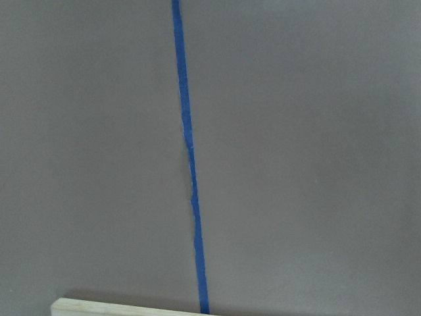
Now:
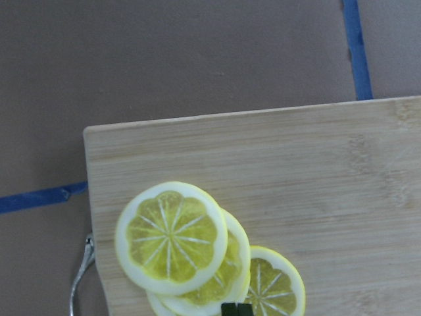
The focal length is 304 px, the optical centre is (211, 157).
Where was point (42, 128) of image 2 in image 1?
[38, 288]
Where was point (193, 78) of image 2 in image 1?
[111, 275]
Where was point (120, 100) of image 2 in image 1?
[75, 280]
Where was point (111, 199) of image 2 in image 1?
out of view
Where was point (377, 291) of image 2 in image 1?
out of view
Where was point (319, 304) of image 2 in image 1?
out of view
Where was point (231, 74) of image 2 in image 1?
[131, 277]
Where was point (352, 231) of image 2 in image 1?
out of view
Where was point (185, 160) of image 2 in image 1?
out of view
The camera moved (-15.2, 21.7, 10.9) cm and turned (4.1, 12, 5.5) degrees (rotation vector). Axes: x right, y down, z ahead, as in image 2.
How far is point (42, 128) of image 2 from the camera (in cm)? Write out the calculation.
In image 1: (38, 288)
Lens distortion: small
Without the rotation = (38, 288) rotated by (-4.1, -12, -5.5) degrees = (-51, 362)
Disparity in y = 362 - 128 = 234 px
Pixels from centre = 362 - 157 = 205 px
Depth = (focal length × move down - pixels from centre × move ahead) / disparity = (304 × 21.7 - 205 × 10.9) / 234 = (6596.8 - 2234.5) / 234 = 4362.3 / 234 = 18.6 cm
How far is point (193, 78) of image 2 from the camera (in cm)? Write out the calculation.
In image 1: (111, 275)
Lens distortion: small
Without the rotation = (111, 275) rotated by (-4.1, -12, -5.5) degrees = (44, 328)
Disparity in y = 328 - 78 = 250 px
Pixels from centre = 328 - 157 = 171 px
Depth = (focal length × move down - pixels from centre × move ahead) / disparity = (304 × 21.7 - 171 × 10.9) / 250 = (6596.8 - 1863.9) / 250 = 4732.9 / 250 = 18.9 cm
